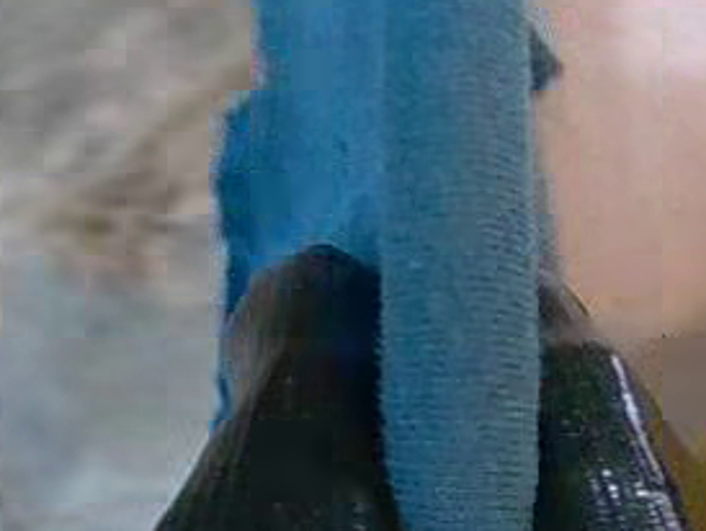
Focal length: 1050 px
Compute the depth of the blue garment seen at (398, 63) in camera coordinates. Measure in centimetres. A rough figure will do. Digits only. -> 7
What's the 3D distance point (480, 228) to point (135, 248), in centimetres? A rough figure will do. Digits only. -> 101
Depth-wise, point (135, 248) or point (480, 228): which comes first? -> point (480, 228)
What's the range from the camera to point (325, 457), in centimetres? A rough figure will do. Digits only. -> 6
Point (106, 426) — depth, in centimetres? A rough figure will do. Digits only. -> 92
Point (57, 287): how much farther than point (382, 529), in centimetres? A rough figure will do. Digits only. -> 95
